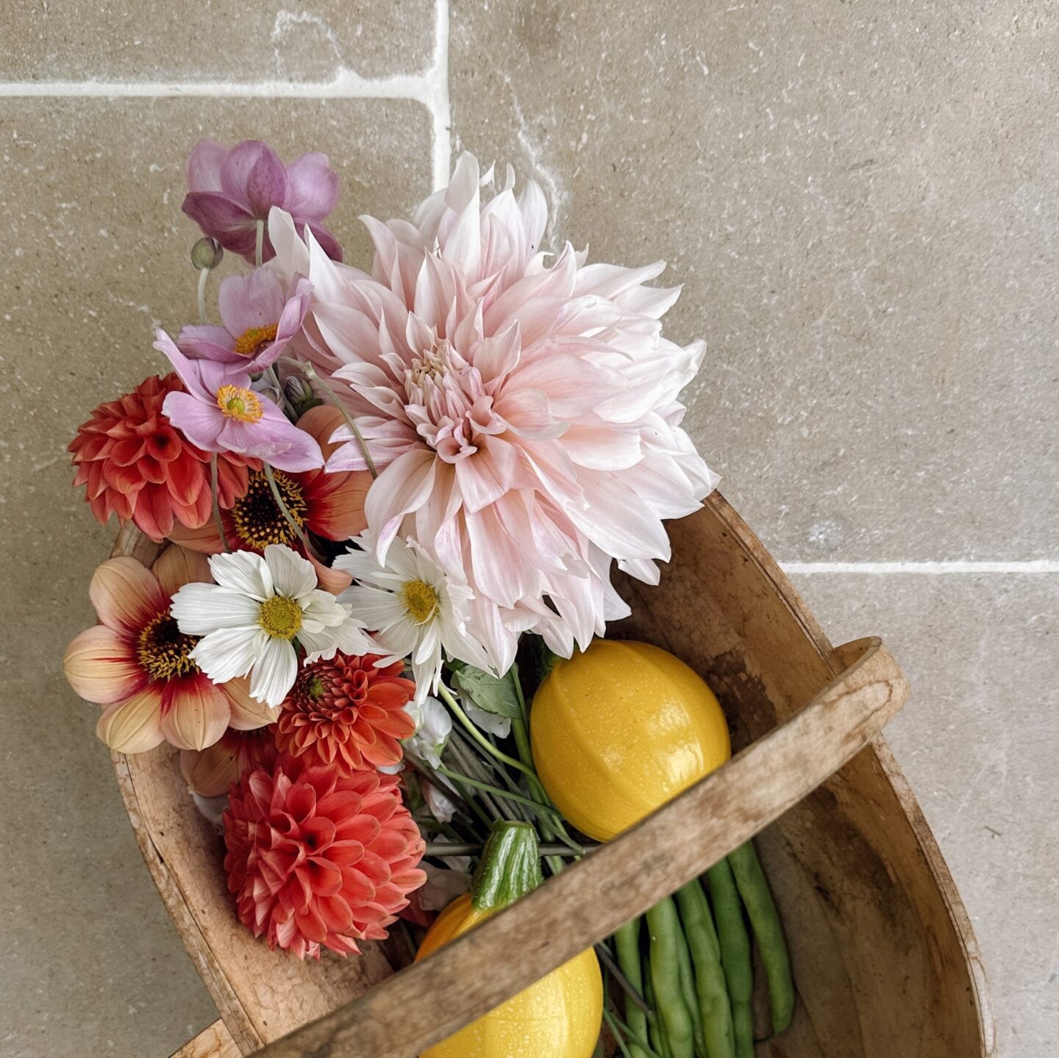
[request] What distance separates the yellow squash seen at (623, 733) from the camera?
[reply] About 0.635 m.
[request] what's the real distance the yellow squash seen at (623, 733) to the cluster of flowers seen at (365, 509)
[reply] About 0.183 m.
[request] Tell me how far into the scene the cluster of flowers sits, measured from the camera.
[reply] About 0.542 m.
[request] Along the viewing direction, how far away is the peach colored flower seen at (151, 661)?
[reply] About 0.557 m.
[request] I want to know how far the orange-red dahlia seen at (319, 856) is from the camera.
[reply] About 0.559 m.
[request] How far off is the green bean seen at (765, 932) from whoever took this picture?
[reply] About 0.705 m.
